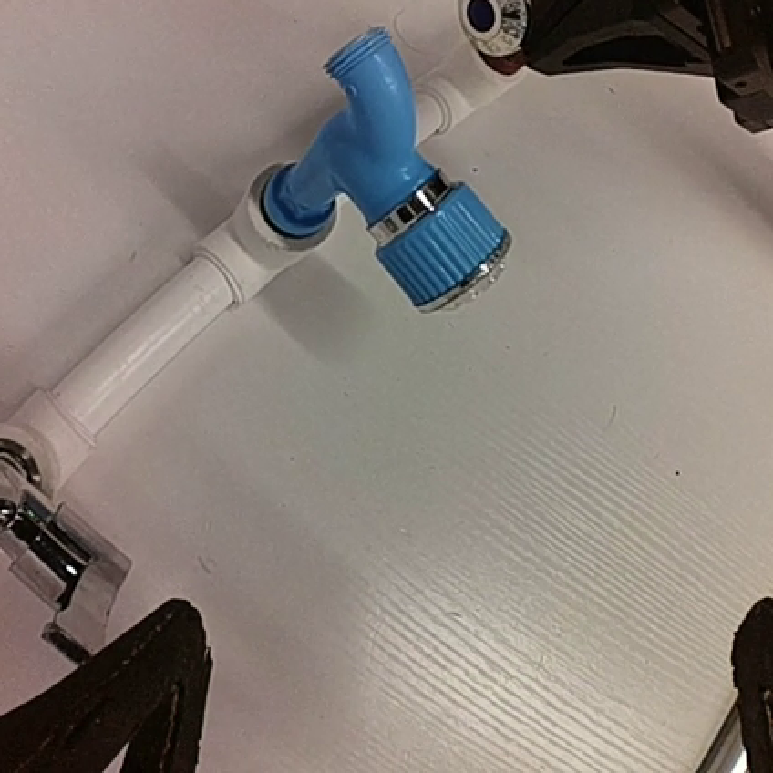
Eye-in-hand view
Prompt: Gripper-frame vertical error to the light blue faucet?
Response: 0.029m up

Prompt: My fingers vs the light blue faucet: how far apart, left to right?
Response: 0.011m left

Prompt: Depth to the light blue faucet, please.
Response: 0.182m

